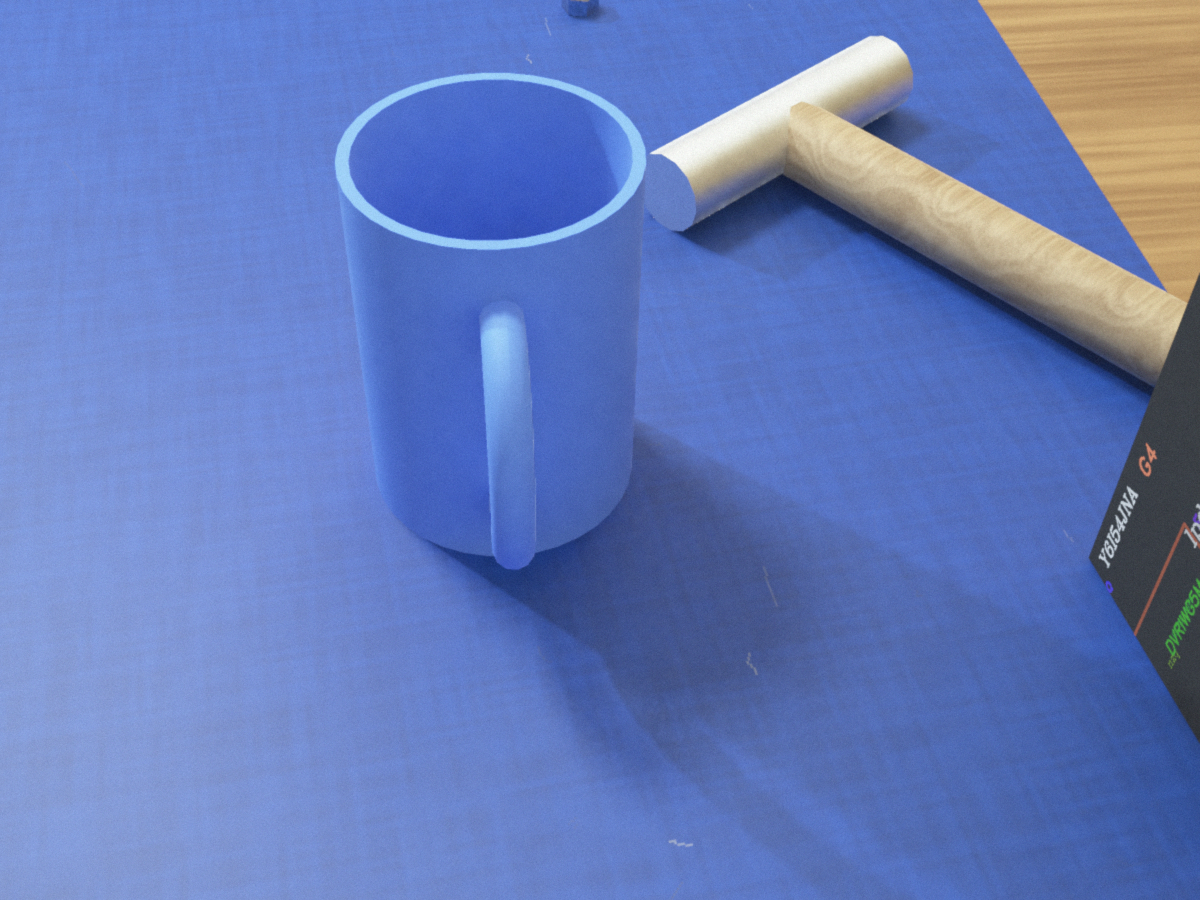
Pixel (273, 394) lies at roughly 419 millimeters from the camera.
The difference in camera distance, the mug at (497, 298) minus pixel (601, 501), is -64 millimeters.
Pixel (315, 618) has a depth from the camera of 363 millimeters.
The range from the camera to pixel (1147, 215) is 487 millimeters.
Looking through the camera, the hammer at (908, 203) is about 456 millimeters away.
